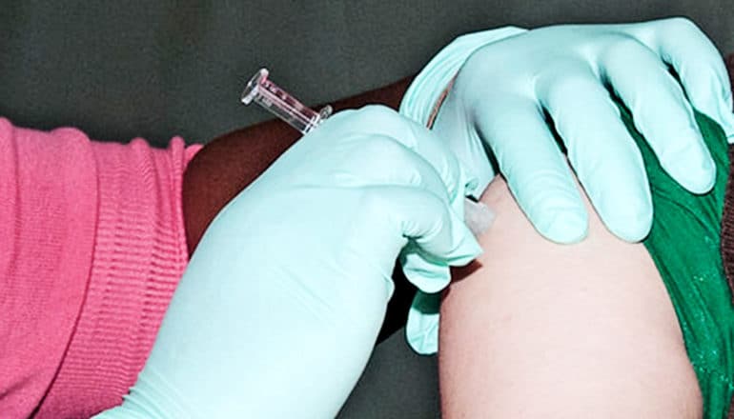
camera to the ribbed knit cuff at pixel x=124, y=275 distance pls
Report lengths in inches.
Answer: Depth: 24.8 inches.
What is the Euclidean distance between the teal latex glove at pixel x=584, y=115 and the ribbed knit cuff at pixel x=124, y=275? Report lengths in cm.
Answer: Around 19.7 centimetres, point to point.
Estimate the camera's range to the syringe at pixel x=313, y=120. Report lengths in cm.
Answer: About 59.8 centimetres.
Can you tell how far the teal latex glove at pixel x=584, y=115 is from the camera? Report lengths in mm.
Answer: About 567 millimetres.
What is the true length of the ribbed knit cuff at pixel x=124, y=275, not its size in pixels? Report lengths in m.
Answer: It measures roughly 0.119 metres.
